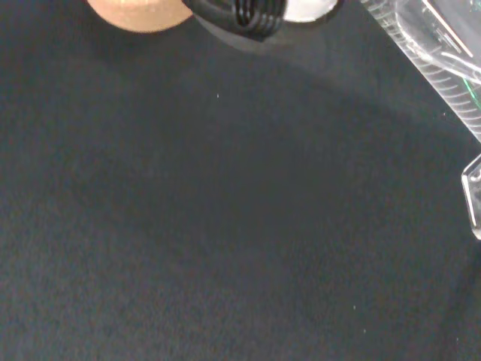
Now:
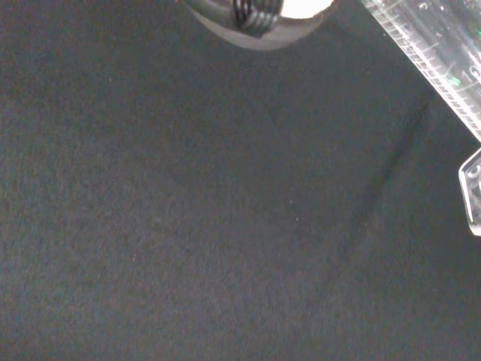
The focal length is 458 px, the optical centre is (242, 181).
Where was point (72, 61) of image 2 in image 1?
[115, 157]
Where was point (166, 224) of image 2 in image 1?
[204, 334]
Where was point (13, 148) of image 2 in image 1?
[50, 246]
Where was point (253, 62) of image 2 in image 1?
[297, 149]
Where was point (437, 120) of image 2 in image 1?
out of view
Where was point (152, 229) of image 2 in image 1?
[188, 340]
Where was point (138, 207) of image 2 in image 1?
[173, 312]
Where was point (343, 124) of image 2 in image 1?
[409, 213]
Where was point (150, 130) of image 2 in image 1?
[189, 224]
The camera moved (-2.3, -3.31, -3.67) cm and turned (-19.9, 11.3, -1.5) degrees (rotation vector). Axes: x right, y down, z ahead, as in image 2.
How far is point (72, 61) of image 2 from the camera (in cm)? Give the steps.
In image 1: (115, 157)
Lens distortion: small
Corrected for the turn = (115, 157) rotated by (19.9, -11.3, 1.5) degrees = (-4, -28)
Disparity in y = -28 - 61 = -89 px
Pixels from centre = -28 - 181 = -209 px
Depth = (focal length * move down - pixels from centre * move ahead) / disparity = (458 * (-3.31) - (-209) * (-3.67)) / (-89) = (-1515.98 - 767.03) / (-89) = -2283.01 / (-89) = 25.7 cm
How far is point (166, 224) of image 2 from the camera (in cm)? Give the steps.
In image 1: (204, 334)
Lens distortion: small
Corrected for the turn = (204, 334) rotated by (19.9, -11.3, 1.5) degrees = (112, 169)
Disparity in y = 169 - 224 = -55 px
Pixels from centre = 169 - 181 = -12 px
Depth = (focal length * move down - pixels from centre * move ahead) / disparity = (458 * (-3.31) - (-12) * (-3.67)) / (-55) = (-1515.98 - 44.04) / (-55) = -1560.02 / (-55) = 28.4 cm
